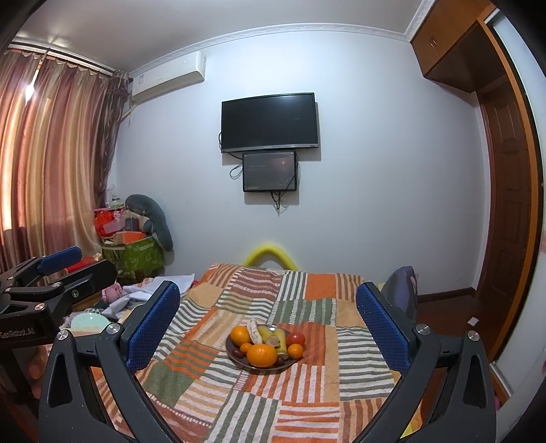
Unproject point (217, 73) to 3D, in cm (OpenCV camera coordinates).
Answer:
(-44.7, -136.8, 149.5)

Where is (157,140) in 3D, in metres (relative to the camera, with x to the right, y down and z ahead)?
(-1.045, -0.811, 1.697)

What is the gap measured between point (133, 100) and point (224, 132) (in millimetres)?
1278

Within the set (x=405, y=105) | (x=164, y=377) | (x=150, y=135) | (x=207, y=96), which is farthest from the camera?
(x=150, y=135)

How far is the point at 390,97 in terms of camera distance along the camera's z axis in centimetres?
125.4

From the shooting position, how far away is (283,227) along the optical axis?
159.6 cm

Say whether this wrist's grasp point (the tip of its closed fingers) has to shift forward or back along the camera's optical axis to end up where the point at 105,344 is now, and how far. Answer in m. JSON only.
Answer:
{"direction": "back", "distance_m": 0.075}

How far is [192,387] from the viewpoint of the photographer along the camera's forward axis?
32.7cm

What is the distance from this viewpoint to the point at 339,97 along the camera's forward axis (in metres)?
1.350

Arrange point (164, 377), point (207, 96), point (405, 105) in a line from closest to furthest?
point (164, 377), point (405, 105), point (207, 96)

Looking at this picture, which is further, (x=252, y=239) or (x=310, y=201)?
(x=252, y=239)

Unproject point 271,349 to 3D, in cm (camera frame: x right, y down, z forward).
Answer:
(1.0, 27.1, 40.6)

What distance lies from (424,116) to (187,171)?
2.094 meters

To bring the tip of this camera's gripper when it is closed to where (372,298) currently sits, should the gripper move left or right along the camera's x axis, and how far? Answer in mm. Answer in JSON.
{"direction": "right", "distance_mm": 54}

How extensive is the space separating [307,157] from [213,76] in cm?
113.7

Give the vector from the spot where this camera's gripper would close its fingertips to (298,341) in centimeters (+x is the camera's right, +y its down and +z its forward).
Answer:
(7.6, 24.9, 33.1)

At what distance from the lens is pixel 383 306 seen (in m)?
0.086

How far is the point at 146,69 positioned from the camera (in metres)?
1.534

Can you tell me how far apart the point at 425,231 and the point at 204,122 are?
6.716 feet

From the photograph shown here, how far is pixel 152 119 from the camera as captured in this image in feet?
5.505

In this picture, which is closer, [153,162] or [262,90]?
[262,90]

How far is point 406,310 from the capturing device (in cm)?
117.2

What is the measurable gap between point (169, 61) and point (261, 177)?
1.540m

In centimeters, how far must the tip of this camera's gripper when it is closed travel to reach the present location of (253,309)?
60.5

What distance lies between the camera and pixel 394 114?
4.184 ft

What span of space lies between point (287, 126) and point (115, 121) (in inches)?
72.83

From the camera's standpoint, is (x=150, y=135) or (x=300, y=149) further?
(x=150, y=135)
